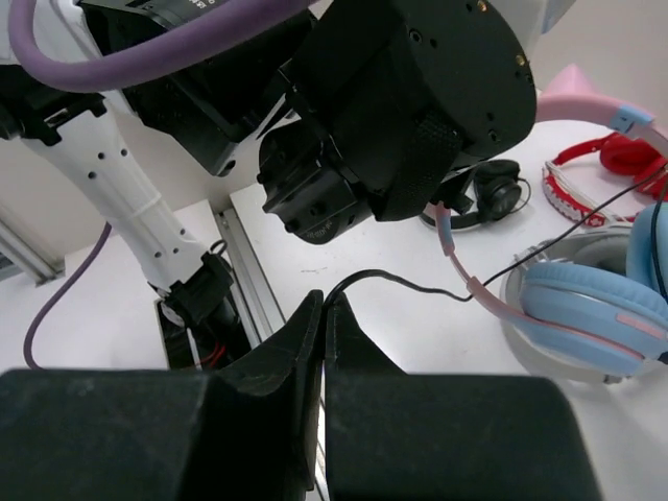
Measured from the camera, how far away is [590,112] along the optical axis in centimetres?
29.4

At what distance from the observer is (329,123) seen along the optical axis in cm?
15.4

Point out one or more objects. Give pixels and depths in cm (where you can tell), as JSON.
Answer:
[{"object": "blue earcup", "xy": [585, 313], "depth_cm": 24.8}, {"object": "thin black cable", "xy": [419, 287]}]

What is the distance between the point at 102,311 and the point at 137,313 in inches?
2.41

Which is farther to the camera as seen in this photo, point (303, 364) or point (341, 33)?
point (341, 33)

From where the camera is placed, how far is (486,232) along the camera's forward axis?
2.089 feet

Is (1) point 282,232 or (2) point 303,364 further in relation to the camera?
(1) point 282,232

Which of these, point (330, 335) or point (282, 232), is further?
point (282, 232)

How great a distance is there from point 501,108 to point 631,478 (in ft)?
1.48

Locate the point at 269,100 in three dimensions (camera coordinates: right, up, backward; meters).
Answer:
(-0.028, 0.057, -0.159)

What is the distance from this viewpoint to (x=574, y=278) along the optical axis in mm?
257

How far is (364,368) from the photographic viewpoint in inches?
3.11

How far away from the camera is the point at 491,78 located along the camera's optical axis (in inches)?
5.08

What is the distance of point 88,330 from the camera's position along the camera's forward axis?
2.021 ft

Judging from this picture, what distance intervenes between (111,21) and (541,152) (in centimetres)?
73.9

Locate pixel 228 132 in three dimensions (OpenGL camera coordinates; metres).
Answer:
(-0.046, 0.046, -0.163)

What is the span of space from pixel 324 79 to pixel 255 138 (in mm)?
45

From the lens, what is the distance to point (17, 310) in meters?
0.66
